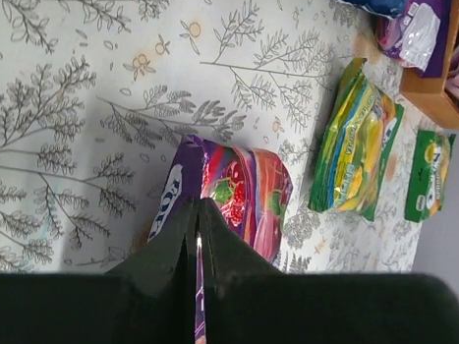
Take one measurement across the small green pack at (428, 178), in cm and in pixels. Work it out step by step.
Physical size ≈ 13.7 cm
Edges: (421, 221), (436, 132)
Size in the image = √((436 − 421)² + (221 − 132)²) = 90 px
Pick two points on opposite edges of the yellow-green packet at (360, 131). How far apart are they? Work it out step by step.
Physical size ≈ 11.5 cm
Edges: (338, 210), (374, 86)
Size in the image = √((374 − 338)² + (210 − 86)²) = 129 px
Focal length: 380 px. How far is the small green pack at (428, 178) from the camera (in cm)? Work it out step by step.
Distance from the camera = focal length × physical size / size in the image = 380 × 13.7 / 90 = 57.8 cm
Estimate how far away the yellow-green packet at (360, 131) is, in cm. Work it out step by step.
Distance from the camera = focal length × physical size / size in the image = 380 × 11.5 / 129 = 33.9 cm
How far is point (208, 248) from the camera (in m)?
0.094
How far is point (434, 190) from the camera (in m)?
0.593
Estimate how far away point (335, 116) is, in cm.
32.9
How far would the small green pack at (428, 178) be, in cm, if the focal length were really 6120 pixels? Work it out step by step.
Distance from the camera = focal length × physical size / size in the image = 6120 × 13.7 / 90 = 931.6 cm
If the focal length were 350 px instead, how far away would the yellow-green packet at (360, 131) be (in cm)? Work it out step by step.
Distance from the camera = focal length × physical size / size in the image = 350 × 11.5 / 129 = 31.2 cm
